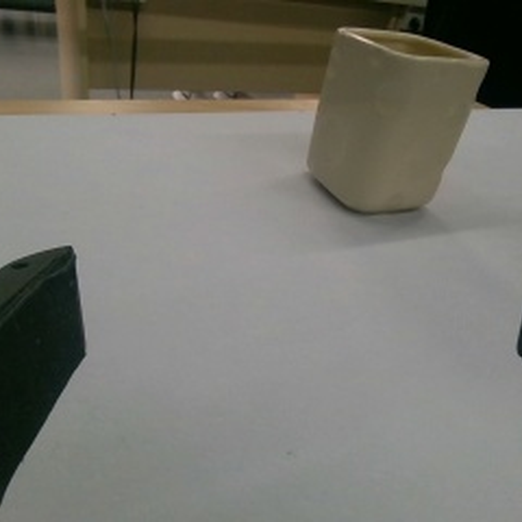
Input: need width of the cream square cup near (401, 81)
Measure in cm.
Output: For the cream square cup near (401, 81), the width is 9.8 centimeters.
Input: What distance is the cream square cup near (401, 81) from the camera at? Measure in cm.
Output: The camera sees the cream square cup near (401, 81) at a depth of 27.7 centimeters.
